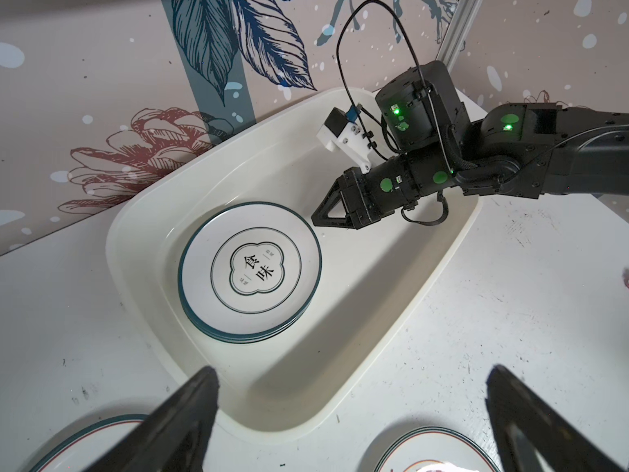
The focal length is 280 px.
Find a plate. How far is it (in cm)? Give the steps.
Pixel: (251, 257)
Endpoints: (179, 272), (320, 272)
Size in pixels = 320 - 179 = 141 px
Actual size ≈ 17.9 cm
Depth = focal length · actual size / size in pixels = 280 · 17.9 / 141 = 35.5 cm
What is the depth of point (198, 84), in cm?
40.5
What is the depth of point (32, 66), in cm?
28.2
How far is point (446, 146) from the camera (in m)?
0.27
